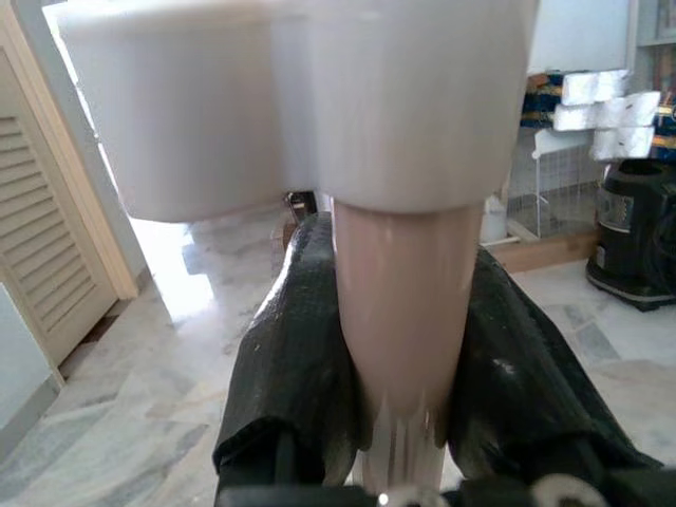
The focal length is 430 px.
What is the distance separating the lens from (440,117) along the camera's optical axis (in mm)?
69

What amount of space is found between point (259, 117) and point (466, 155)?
3.8cm

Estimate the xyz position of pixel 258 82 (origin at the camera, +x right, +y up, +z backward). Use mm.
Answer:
(-14, 29, -75)

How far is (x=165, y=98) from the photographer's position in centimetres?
7.2

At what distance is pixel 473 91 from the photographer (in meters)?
0.068

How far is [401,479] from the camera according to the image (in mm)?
71

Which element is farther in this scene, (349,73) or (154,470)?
(154,470)

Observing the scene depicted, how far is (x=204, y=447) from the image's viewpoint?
43.83 inches

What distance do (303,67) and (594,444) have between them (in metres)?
0.086

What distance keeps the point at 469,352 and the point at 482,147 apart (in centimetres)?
3.5

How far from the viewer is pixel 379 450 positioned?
6.9 cm

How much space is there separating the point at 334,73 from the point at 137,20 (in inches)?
1.25

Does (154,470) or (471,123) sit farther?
(154,470)

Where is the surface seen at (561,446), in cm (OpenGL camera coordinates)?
(4.2, -3.7, -7.9)

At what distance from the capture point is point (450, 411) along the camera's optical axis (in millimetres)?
68

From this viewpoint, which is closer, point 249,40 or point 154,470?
point 249,40

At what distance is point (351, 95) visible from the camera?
2.79 inches

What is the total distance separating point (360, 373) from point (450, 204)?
3.5 centimetres

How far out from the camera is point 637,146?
1.265 meters

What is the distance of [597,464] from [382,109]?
7.2 cm

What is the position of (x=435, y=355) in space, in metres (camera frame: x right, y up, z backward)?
(0.014, -0.016, -0.063)
